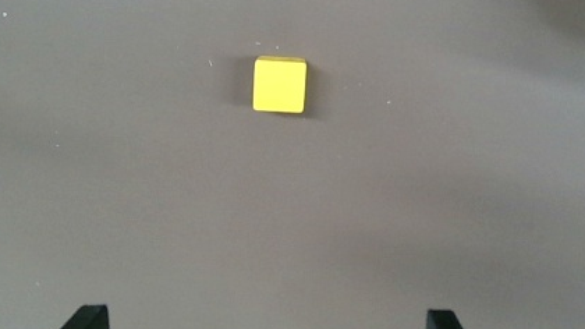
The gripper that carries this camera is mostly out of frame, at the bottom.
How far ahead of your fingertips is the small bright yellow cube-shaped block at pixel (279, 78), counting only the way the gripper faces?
366 millimetres.

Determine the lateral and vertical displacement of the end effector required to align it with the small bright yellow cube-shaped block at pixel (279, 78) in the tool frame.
14 millimetres to the left / 64 millimetres up.

